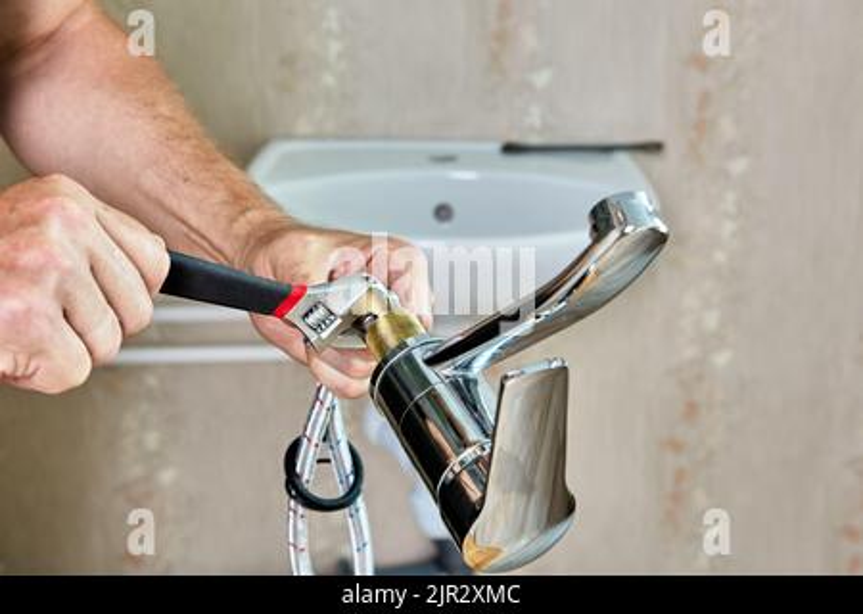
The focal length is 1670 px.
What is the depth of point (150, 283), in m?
0.854
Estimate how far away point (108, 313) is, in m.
0.860
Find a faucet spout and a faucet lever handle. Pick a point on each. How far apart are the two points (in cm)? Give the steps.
Faucet spout: at (568, 288), depth ≈ 73.9 cm
Faucet lever handle: at (524, 471), depth ≈ 73.6 cm
Offset across the image ≈ 8.3 cm
Depth offset = 73.9 - 73.6 = 0.3 cm
Straight-line distance = sqrt(offset across the image^2 + depth offset^2) = sqrt(8.3^2 + 0.3^2) = 8.3 cm
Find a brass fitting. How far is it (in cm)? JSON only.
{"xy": [392, 330], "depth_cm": 88.8}
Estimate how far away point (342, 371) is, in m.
1.035
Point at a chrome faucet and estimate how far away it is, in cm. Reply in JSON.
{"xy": [528, 403], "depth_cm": 72.0}
